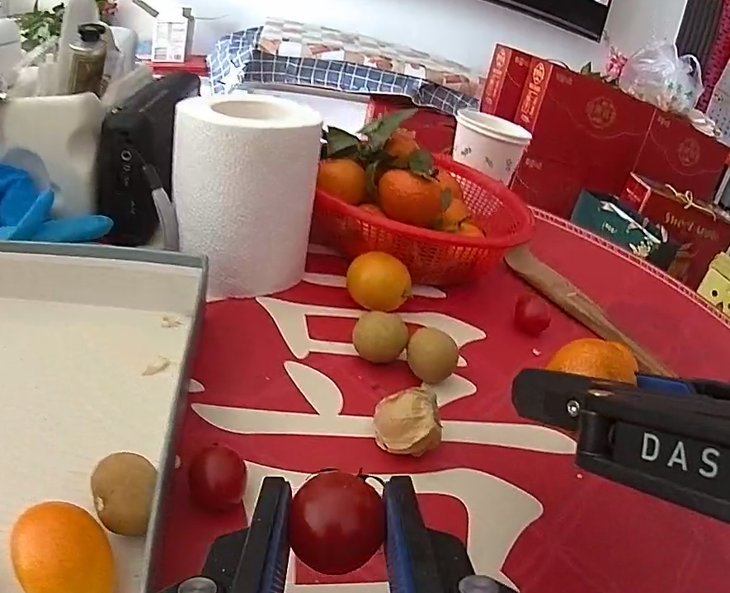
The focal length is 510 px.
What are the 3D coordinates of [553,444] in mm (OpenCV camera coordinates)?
(95, 71, 234)

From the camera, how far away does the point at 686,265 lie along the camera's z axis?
1.496 metres

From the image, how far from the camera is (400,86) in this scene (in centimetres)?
150.4

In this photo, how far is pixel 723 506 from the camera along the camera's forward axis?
7.3cm

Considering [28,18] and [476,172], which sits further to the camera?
[28,18]

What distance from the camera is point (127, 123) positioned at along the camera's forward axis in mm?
256

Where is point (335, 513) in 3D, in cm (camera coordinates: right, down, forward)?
(-0.6, 4.5, 9.9)

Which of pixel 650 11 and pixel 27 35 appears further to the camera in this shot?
pixel 650 11

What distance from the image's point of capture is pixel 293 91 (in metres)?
1.489

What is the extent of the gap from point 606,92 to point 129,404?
1543 mm

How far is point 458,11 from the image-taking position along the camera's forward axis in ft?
5.453

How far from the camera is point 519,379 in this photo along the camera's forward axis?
0.588ft

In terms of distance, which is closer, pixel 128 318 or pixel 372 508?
pixel 372 508

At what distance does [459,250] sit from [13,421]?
246 millimetres

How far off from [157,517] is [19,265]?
0.175 m

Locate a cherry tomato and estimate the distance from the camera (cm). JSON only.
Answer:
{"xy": [336, 523], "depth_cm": 9.8}

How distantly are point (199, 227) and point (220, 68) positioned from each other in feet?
4.707

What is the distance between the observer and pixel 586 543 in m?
0.186
